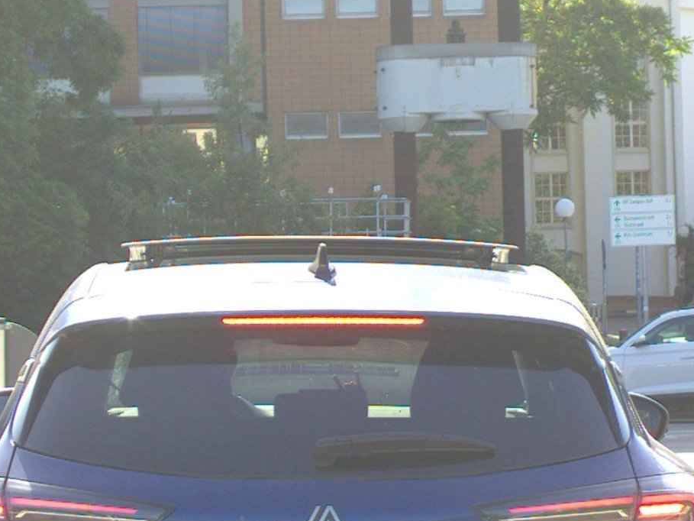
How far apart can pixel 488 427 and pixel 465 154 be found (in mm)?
62264

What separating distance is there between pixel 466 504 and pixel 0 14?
164 ft

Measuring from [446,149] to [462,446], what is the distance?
6258 centimetres

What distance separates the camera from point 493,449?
5011 mm

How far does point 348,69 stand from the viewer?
7961 cm

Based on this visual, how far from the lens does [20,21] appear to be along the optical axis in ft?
179

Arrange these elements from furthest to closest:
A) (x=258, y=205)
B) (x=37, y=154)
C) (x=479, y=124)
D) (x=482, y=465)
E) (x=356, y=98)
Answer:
(x=356, y=98) → (x=479, y=124) → (x=37, y=154) → (x=258, y=205) → (x=482, y=465)

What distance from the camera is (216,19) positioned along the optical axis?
7988 centimetres

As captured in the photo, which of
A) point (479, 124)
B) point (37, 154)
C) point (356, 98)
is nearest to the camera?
point (37, 154)

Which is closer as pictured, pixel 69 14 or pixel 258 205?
pixel 258 205

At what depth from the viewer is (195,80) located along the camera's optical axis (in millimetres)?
79930

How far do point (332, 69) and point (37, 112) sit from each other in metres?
26.7

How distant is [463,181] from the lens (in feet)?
219

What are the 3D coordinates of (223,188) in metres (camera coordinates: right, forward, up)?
(-1.94, 41.10, 1.12)

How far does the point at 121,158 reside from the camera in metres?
60.8

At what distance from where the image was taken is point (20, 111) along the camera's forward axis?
52803 mm

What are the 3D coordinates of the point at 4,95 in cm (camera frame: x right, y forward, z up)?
(-693, 5313, 329)

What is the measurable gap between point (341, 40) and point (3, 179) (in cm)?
2685

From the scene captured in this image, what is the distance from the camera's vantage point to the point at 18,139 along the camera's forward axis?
173ft

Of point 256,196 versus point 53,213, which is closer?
point 256,196

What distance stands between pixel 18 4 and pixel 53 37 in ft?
3.55

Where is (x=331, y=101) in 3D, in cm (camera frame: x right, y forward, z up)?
(-46, 7962, 478)
